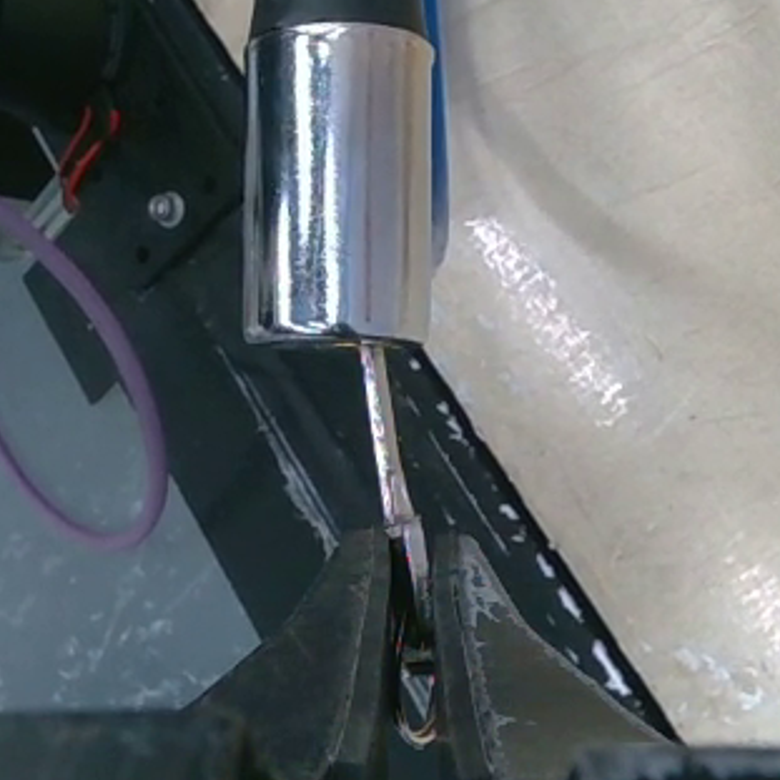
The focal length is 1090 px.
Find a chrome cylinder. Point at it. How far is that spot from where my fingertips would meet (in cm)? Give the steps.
Where the fingertips would meet: at (417, 569), depth ≈ 14.8 cm
Chrome cylinder: at (342, 73), depth ≈ 13.4 cm
Forward = object depth − fingertip depth = 13.4 − 14.8 = -1.4 cm
Right of the fingertips ≈ -0.9 cm
Down from the fingertips ≈ -6.3 cm
Distance = √(forward² + right² + down²) = √((-1.4)² + (-0.9)² + (-6.3)²) = 6.5 cm
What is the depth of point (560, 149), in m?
0.342
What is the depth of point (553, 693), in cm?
8.7
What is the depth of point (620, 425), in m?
0.334
